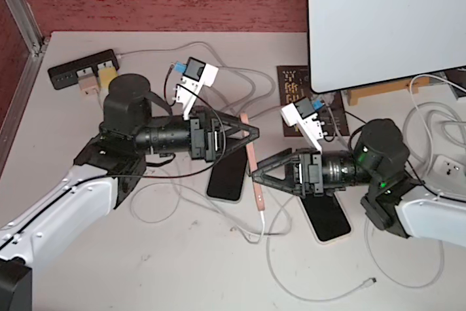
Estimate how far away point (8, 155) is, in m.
1.023
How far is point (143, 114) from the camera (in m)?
0.660
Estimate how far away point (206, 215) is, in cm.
92.5
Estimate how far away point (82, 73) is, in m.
1.120
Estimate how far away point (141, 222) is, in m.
0.922
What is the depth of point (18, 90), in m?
1.194
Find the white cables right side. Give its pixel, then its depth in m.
(440, 107), 1.112 m
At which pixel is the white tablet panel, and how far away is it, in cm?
(398, 14), 105.9 cm
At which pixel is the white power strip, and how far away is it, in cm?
(444, 171), 96.6 cm
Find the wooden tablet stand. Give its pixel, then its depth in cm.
(353, 96), 107.4 cm
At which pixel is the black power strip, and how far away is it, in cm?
(65, 75), 111.5 cm
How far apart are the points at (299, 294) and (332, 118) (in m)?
0.378
